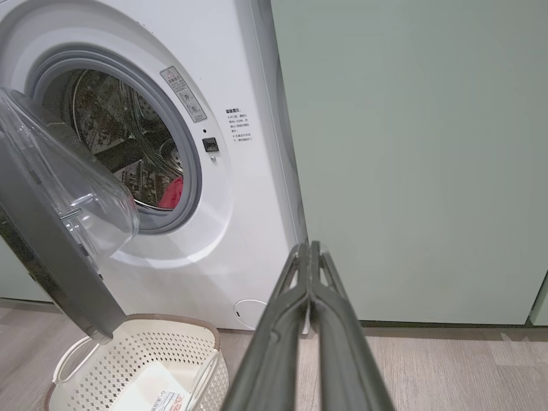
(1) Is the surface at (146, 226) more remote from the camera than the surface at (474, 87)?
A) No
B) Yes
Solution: B) Yes
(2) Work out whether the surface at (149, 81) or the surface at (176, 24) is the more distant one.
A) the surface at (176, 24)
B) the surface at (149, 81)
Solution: B) the surface at (149, 81)
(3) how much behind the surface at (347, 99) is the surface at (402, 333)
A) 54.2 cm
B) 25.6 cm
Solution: B) 25.6 cm
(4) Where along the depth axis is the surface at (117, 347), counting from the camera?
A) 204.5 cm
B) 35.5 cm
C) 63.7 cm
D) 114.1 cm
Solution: C) 63.7 cm
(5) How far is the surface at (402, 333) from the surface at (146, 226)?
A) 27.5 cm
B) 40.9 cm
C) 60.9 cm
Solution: C) 60.9 cm
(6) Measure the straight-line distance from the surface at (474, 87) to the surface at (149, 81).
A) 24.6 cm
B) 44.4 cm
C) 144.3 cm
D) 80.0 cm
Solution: B) 44.4 cm
